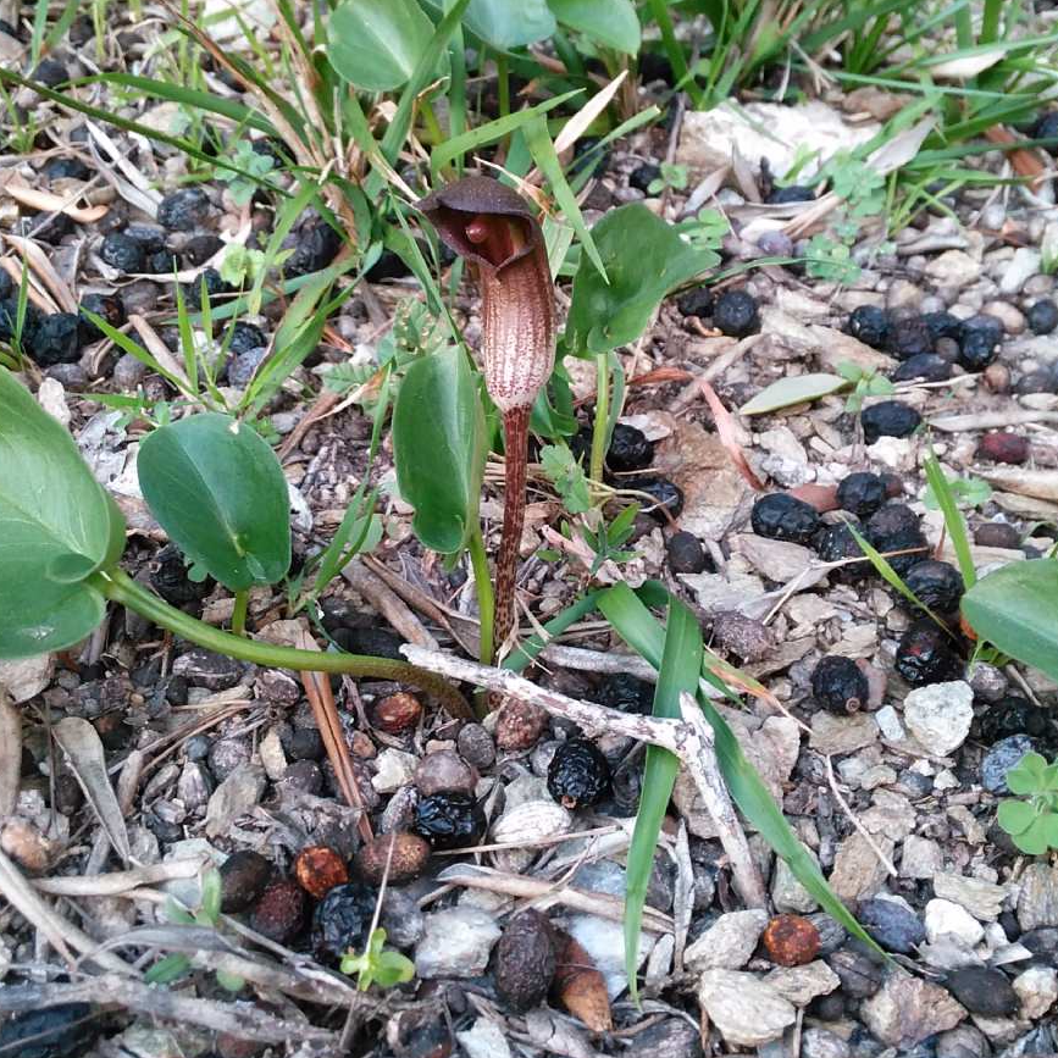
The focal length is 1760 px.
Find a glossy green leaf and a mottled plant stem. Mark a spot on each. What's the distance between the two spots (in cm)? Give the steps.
Glossy green leaf: at (730, 760), depth ≈ 32.9 cm
Mottled plant stem: at (273, 652), depth ≈ 31.7 cm
Offset in the image plane ≈ 8.7 cm
Depth offset = 32.9 - 31.7 = 1.2 cm
Straight-line distance = sqrt(offset in the image plane^2 + depth offset^2) = sqrt(8.7^2 + 1.2^2) = 8.8 cm
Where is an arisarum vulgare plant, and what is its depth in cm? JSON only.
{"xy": [505, 336], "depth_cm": 31.2}
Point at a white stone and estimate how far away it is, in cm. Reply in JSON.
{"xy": [743, 1007], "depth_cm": 31.1}
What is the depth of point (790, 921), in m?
0.33
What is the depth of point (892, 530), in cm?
39.2
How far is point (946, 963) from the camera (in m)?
0.33
